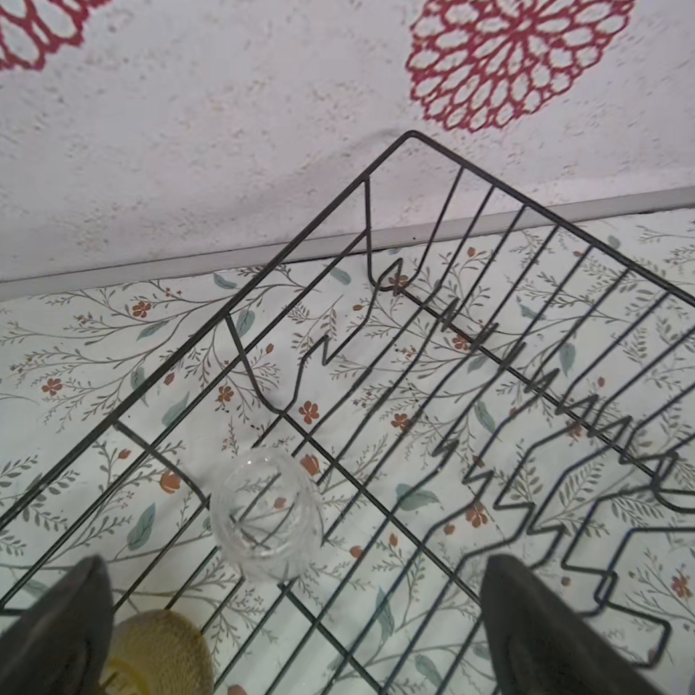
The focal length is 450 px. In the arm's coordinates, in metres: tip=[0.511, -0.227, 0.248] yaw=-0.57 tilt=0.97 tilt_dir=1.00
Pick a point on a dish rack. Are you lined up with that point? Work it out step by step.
Dish rack: pixel (502, 392)
Where the gripper would land if lowered straight down: (310, 586)
Gap right in the picture ≈ 0.155 m
Gap up in the picture ≈ 0.125 m
Picture right, in the arm's axes = (cos(yaw), sin(yaw)) = (cos(-0.57), sin(-0.57)) = (0.842, -0.540)
Picture up, in the arm's axes = (-sin(yaw), cos(yaw)) = (0.540, 0.842)
Move = gap right × picture right + gap up × picture up = 0.155 × (0.842, -0.540) + 0.125 × (0.540, 0.842) = (0.198, 0.022) m
Goal = tip + move = (0.511, -0.227) + (0.198, 0.022) = (0.709, -0.205) m
Distance to move = √(0.198² + 0.022²) = 0.199 m
Lined up (within 0.02 m)? 0.199 ≥ 0.02, so no
